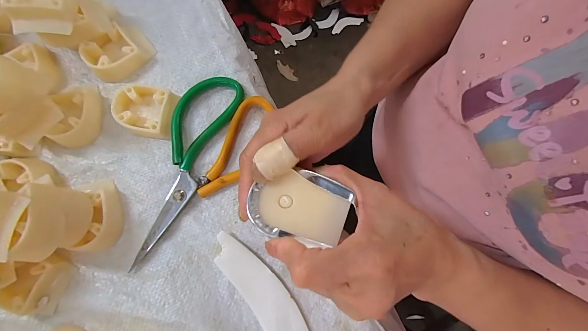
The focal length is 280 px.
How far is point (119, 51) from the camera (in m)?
0.269
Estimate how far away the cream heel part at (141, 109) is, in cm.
27.0
